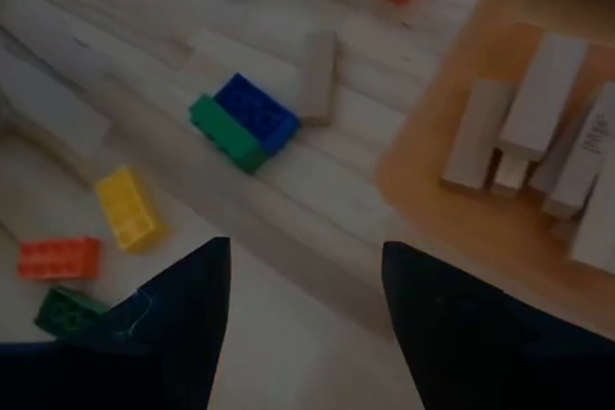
<question>which is farther from the gripper fingertips, the tan wooden block at (547, 85) or the yellow brick at (131, 214)?
A) the tan wooden block
B) the yellow brick</question>
<answer>B</answer>
<question>Tell me whether the green block at (231, 137) is left or right of the yellow brick at (131, 214) in the image.
A) right
B) left</question>
<answer>A</answer>
<question>Tell me whether the green block at (231, 137) needs to go down or up in the image to reach the yellow brick at (131, 214).
A) up
B) down</question>
<answer>B</answer>
<question>With a forward move of 10 centimetres, do the fingertips end up short of where they'd be level with the green block at (231, 137)?
A) Yes
B) No</question>
<answer>A</answer>
